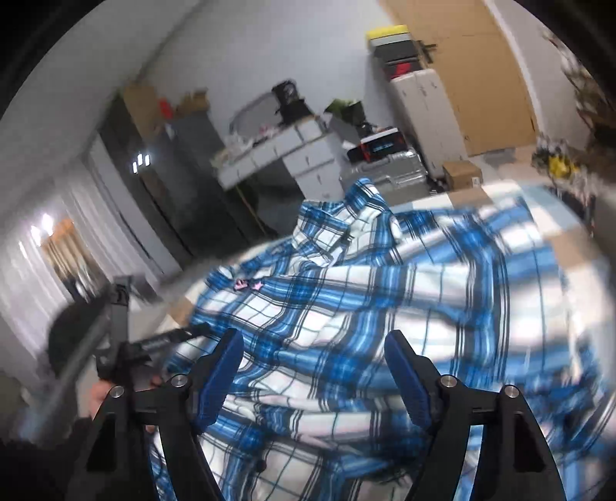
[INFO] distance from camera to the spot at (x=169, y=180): 1.671 m.
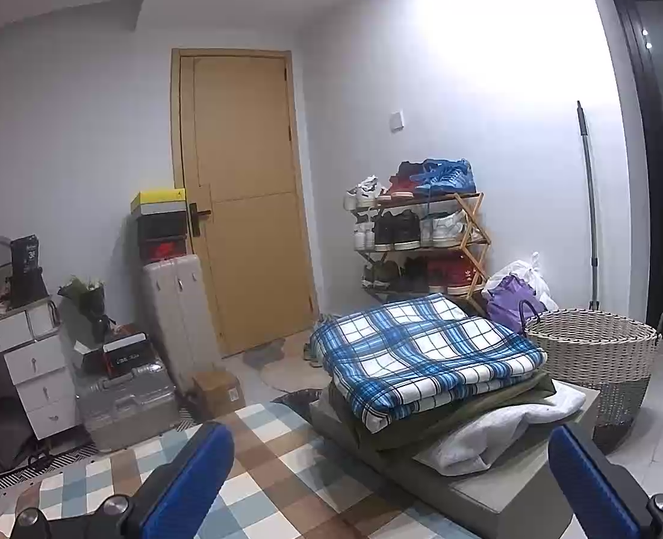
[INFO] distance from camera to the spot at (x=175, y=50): 2.016 m.
